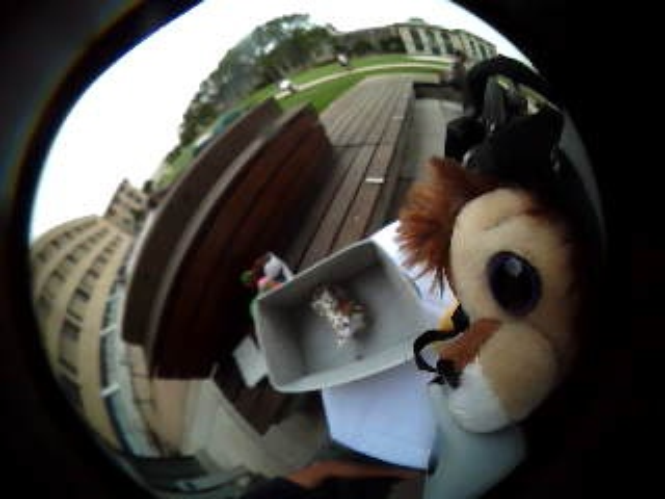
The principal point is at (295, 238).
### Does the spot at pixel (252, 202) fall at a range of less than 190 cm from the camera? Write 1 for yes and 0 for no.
1

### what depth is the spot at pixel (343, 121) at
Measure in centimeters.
about 174.5 cm

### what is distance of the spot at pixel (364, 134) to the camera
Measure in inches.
about 54.4 in

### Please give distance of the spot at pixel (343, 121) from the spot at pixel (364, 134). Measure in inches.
about 23.0 in

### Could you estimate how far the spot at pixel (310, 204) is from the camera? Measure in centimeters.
about 117.0 cm

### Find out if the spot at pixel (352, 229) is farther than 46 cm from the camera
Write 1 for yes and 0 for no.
1

